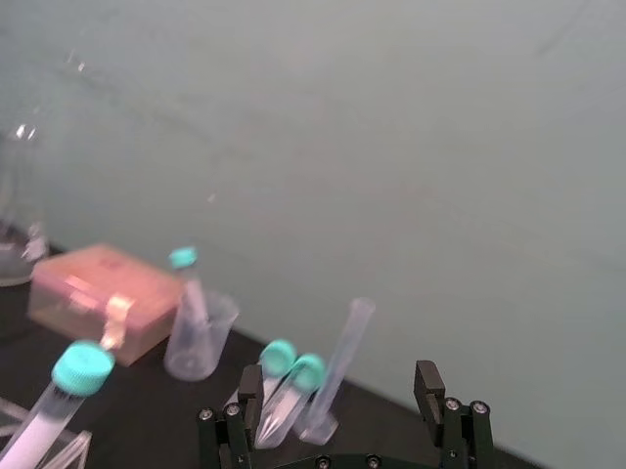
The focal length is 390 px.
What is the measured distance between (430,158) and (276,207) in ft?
0.930

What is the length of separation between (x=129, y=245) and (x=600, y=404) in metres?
0.944

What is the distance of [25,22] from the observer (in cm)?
75.5

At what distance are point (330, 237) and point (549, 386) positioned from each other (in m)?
0.457

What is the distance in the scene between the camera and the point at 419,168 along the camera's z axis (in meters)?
0.619

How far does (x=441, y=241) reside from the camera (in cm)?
64.1

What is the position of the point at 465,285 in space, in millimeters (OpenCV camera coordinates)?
(250, 77, 649)

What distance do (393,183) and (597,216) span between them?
0.995ft

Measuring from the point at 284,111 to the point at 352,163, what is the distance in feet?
0.485

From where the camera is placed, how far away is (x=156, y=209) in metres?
0.791

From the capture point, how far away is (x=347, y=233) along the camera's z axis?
0.684 metres

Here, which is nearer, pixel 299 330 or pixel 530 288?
pixel 530 288

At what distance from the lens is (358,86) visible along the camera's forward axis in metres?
0.612

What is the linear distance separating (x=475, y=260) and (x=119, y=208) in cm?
71.4

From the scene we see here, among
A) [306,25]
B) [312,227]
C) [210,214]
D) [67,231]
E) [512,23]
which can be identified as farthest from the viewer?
[67,231]

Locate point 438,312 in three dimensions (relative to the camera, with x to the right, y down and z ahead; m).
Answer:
(0.214, 0.126, 0.676)

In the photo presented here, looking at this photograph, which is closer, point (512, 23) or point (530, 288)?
point (512, 23)

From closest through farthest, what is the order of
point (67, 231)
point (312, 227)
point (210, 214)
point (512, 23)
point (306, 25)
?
point (512, 23)
point (306, 25)
point (312, 227)
point (210, 214)
point (67, 231)

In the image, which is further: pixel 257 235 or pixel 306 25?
pixel 257 235

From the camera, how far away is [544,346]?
0.640 metres

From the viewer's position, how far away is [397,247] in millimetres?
665

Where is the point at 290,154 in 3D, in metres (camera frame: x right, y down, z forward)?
(-0.047, -0.151, 0.675)

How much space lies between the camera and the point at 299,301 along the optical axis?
2.468 feet
